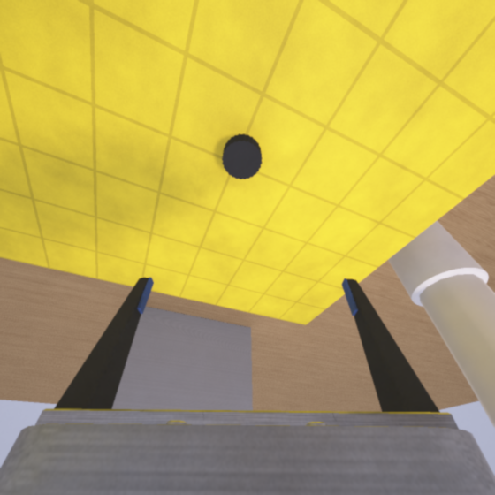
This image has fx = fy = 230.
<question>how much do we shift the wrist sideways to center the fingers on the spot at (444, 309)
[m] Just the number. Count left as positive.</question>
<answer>-0.238</answer>
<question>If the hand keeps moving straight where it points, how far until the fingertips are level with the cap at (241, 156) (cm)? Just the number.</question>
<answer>11.8</answer>
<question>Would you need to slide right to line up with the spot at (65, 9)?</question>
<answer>no</answer>
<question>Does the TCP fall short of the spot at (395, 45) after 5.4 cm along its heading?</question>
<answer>yes</answer>
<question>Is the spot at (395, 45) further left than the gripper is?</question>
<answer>no</answer>
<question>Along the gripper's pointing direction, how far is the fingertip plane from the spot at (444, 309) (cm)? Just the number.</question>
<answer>8.0</answer>
